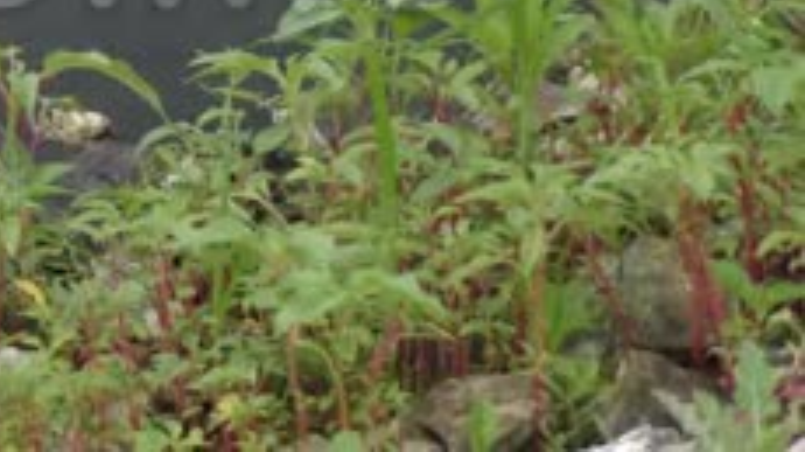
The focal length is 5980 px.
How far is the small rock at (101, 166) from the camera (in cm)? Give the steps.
Edges: (63, 179), (140, 163)
Real size ~ 13.1 cm
Size in the image = sqrt((140 - 63)**2 + (179 - 163)**2) = 79 px
Depth = focal length * real size / size in the image = 5980 * 13.1 / 79 = 991.6 cm
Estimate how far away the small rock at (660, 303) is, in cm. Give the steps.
Edges: (650, 236), (658, 352)
Real size ~ 14.0 cm
Size in the image = sqrt((658 - 650)**2 + (352 - 236)**2) = 116 px
Depth = focal length * real size / size in the image = 5980 * 14.0 / 116 = 721.7 cm
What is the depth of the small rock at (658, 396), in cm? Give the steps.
Edges: (611, 390), (714, 390)
Real size ~ 11.8 cm
Size in the image = 714 - 611 = 103 px
Depth = focal length * real size / size in the image = 5980 * 11.8 / 103 = 685.1 cm
